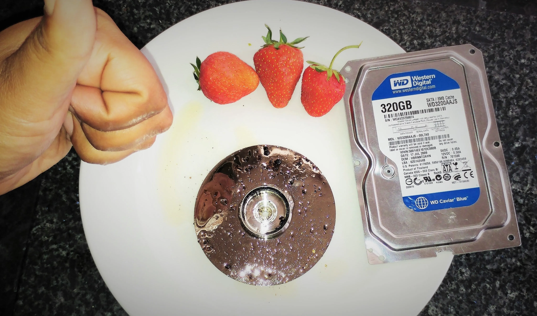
how big is the wd hard drive label located at (427, 139) lengthwise
(1) 3 centimeters (2) 10 centimeters (3) 6 centimeters
-> (2) 10 centimeters
How wide do my fingers need to spread to hold the red strawberry located at (279, 67)?
(1) 2 centimeters (2) 3 centimeters
-> (2) 3 centimeters
In the actual world, the strawberry with long stem located at (322, 86) is how far from the hard drive metal casing located at (427, 155)?
(1) 3 centimeters (2) 18 centimeters (3) 5 centimeters (4) 9 centimeters
-> (4) 9 centimeters
Let's figure out how wide the wd hard drive label located at (427, 139) is.
(1) 7 centimeters (2) 3 centimeters
-> (1) 7 centimeters
Find the distance between the red strawberry located at (279, 67) and the camera.
(1) 56 centimeters (2) 7 centimeters (3) 28 centimeters (4) 14 centimeters
-> (3) 28 centimeters
